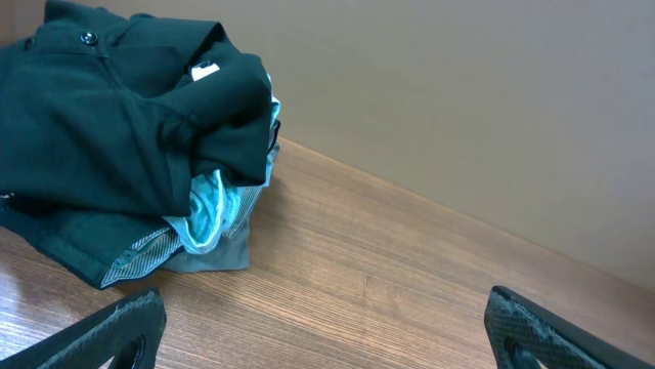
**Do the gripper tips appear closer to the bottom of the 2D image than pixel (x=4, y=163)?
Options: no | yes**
yes

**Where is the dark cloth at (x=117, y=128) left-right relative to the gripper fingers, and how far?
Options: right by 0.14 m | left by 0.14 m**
left by 0.14 m

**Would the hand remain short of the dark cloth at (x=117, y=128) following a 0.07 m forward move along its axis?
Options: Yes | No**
Yes

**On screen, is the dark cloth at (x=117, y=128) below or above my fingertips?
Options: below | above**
above

